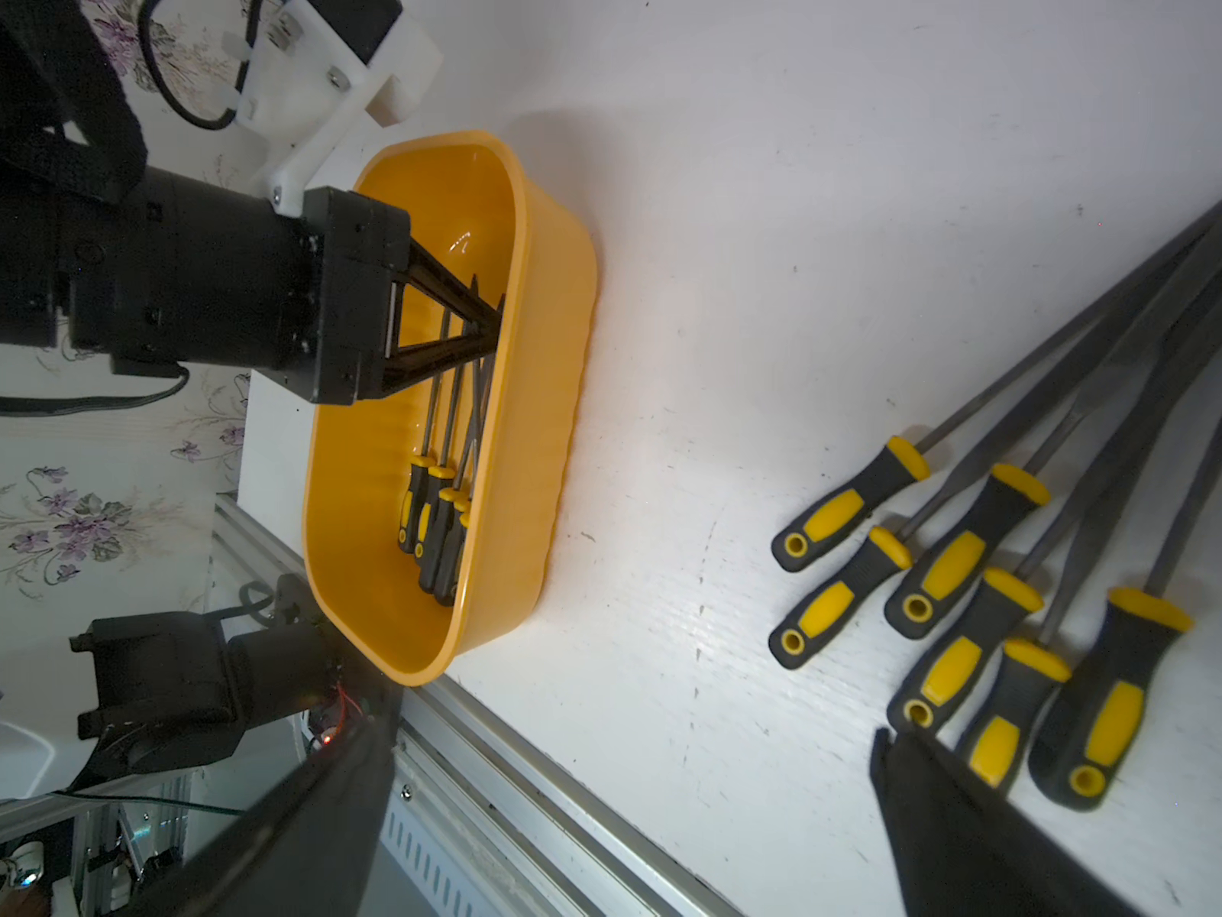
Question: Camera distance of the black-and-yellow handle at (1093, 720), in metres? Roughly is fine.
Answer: It's 0.14 m away.

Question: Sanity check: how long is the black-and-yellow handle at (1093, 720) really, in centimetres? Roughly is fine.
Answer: That's around 6 cm.

